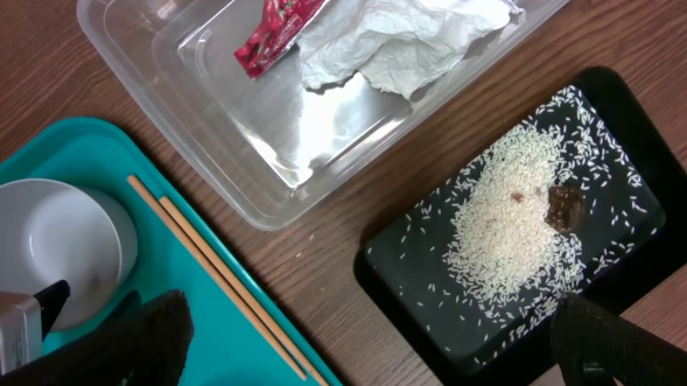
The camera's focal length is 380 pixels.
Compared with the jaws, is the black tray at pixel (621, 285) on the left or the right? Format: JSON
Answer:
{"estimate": "right"}
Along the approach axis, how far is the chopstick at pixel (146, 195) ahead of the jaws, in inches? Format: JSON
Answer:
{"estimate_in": 8.5}
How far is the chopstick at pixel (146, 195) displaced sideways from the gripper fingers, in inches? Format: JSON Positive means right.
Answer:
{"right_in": -7.7}
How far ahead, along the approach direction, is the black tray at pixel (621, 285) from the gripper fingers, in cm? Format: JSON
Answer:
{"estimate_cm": 20.5}
